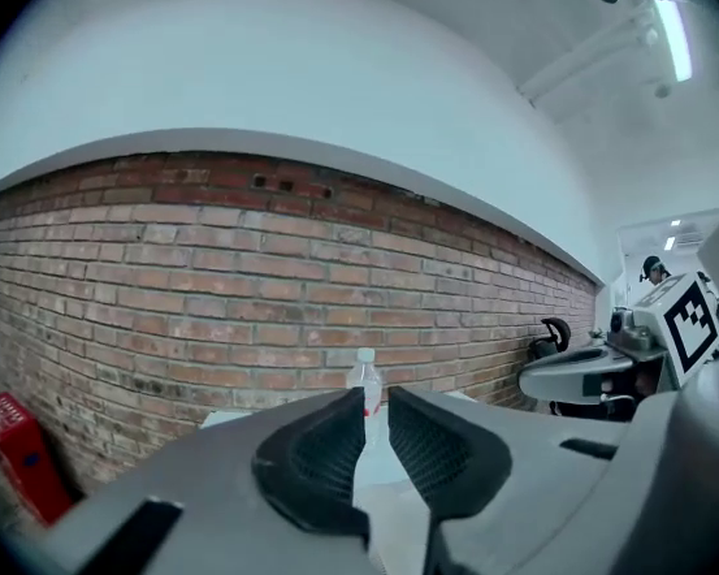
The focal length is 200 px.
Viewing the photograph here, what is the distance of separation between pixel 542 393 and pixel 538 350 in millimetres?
1016

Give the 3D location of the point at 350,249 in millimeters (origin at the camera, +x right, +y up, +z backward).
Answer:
(-27, 111, -563)

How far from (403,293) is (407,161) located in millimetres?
384

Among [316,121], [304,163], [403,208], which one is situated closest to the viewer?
[316,121]

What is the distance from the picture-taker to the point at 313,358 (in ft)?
1.675

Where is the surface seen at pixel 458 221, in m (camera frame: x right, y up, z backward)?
(0.386, 0.263, -0.702)

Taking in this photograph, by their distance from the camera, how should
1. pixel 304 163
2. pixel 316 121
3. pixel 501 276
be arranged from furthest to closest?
1. pixel 501 276
2. pixel 304 163
3. pixel 316 121

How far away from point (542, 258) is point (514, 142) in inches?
27.82

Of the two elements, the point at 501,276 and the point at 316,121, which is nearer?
the point at 316,121

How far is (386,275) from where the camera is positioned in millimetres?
593

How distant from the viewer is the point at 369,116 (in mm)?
444

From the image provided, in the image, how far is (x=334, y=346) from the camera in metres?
0.530

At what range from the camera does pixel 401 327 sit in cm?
59.6

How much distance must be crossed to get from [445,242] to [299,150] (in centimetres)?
55.6

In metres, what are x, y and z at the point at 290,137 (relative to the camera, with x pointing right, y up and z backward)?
(-0.165, 0.353, -0.390)

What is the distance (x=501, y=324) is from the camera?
0.752 meters

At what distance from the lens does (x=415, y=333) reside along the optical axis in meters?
0.610

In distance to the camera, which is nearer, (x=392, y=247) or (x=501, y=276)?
(x=392, y=247)

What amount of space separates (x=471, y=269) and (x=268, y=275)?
71.3cm

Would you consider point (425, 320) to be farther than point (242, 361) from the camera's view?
Yes

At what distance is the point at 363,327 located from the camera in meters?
0.559

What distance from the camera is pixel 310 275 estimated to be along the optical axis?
1.718ft

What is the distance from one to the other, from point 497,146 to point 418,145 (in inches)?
18.09
